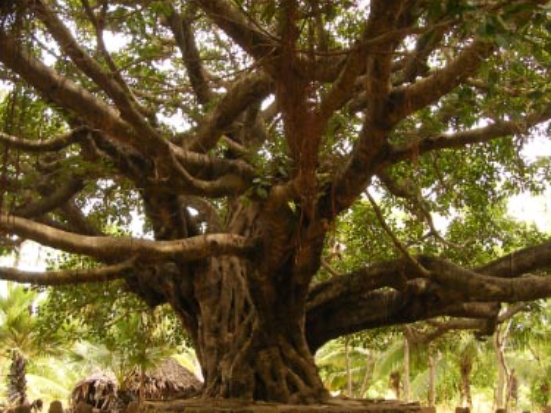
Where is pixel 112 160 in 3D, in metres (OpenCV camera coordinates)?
(-2.05, -0.57, 9.48)

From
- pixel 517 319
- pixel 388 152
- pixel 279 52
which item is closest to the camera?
pixel 279 52

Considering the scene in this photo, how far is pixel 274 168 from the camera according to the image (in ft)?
26.9

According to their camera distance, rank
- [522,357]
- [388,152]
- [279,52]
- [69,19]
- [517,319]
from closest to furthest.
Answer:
[279,52] < [388,152] < [69,19] < [517,319] < [522,357]

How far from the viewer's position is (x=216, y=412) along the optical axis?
938 centimetres

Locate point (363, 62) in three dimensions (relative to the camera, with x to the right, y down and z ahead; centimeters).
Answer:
(68, -112, 592)

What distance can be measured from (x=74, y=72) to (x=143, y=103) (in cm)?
175

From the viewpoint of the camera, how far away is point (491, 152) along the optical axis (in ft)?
37.4

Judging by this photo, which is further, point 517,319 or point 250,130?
point 517,319

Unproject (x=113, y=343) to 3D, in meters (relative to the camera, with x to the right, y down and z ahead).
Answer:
(-3.10, 2.62, 14.41)

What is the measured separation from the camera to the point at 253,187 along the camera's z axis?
27.0 feet

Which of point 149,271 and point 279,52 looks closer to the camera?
point 279,52

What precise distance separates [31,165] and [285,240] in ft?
11.8

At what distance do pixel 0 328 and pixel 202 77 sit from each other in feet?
36.2

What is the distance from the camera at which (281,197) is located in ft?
26.9

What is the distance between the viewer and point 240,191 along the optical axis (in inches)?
352

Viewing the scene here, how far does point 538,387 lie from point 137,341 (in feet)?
81.6

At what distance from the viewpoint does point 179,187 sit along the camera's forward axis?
8.22 m

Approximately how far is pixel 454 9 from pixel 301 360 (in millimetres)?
6899

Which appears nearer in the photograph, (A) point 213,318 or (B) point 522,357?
(A) point 213,318

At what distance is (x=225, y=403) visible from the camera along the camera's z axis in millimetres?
9692

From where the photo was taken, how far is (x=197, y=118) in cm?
1038

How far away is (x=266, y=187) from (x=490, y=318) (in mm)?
6000
